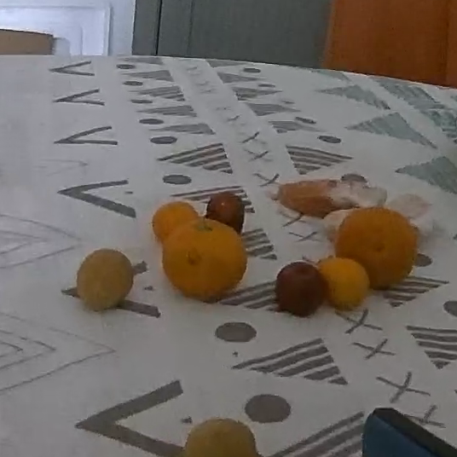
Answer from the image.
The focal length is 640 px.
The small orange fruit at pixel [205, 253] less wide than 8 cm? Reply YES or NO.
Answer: YES
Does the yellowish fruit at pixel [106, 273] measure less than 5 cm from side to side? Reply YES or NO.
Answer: YES
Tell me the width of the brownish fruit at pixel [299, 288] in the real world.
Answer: 2.6 cm
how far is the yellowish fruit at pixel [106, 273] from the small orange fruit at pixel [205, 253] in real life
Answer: 4.6 cm
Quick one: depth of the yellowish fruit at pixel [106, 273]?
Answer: 28.6 cm
